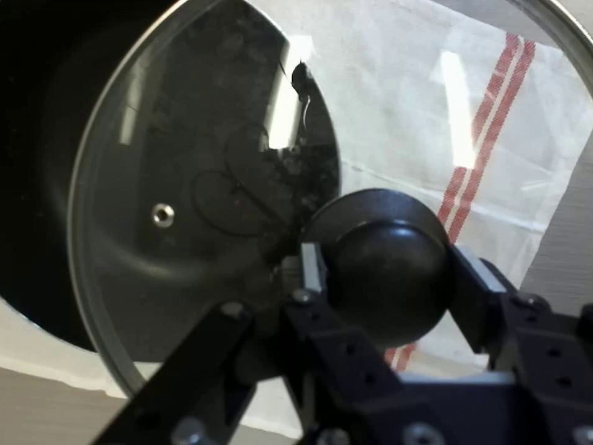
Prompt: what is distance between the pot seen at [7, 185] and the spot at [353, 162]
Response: Looks like 10.4 in.

